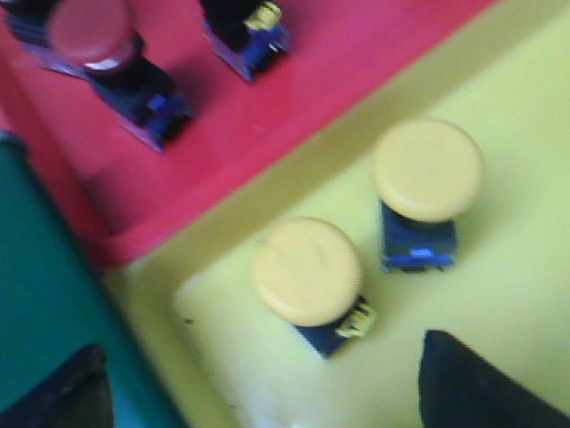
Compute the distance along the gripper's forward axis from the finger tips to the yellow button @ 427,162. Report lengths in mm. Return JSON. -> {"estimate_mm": 93}
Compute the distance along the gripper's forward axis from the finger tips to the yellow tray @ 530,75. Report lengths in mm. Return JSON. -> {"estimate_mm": 192}
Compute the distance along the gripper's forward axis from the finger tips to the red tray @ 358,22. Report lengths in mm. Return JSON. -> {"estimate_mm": 232}
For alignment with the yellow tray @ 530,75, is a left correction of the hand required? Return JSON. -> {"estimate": false}
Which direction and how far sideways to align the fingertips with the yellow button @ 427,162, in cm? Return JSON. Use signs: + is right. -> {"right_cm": 5.5}
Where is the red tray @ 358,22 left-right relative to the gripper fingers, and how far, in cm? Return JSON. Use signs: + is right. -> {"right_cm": 5.1}
